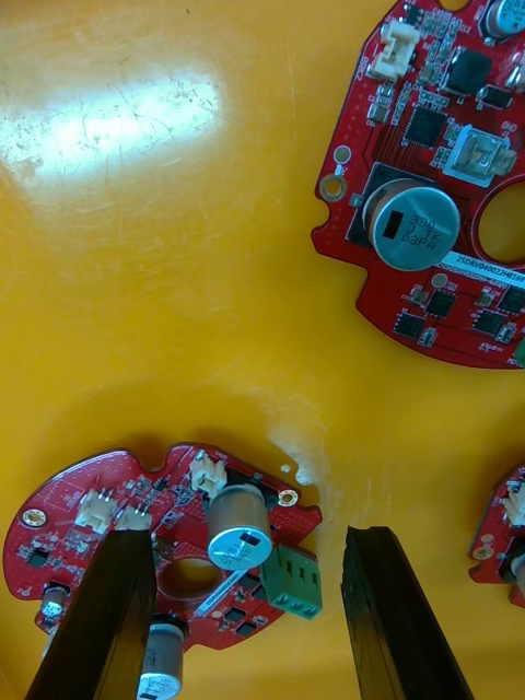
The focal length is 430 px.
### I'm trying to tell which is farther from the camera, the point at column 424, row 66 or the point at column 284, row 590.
The point at column 284, row 590.

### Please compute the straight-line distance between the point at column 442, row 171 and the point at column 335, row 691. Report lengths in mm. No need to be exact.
182 millimetres.

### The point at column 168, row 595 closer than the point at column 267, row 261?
No.

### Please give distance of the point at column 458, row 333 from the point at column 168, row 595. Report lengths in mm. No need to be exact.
117 millimetres.

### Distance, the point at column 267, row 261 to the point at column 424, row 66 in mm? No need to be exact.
50 millimetres.

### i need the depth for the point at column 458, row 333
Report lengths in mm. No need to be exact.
107 millimetres.

